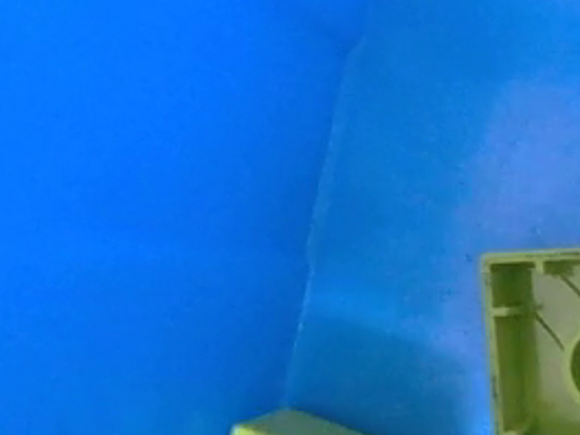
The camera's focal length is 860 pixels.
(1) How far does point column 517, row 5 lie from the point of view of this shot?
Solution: From the viewpoint of this photo, point column 517, row 5 is 13.3 cm away.
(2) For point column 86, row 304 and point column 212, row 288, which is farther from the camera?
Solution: Comparing how far point column 86, row 304 and point column 212, row 288 are from the camera, the farther is point column 212, row 288.
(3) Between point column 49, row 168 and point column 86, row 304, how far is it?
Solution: Point column 86, row 304 and point column 49, row 168 sit about 1.7 cm from each other.
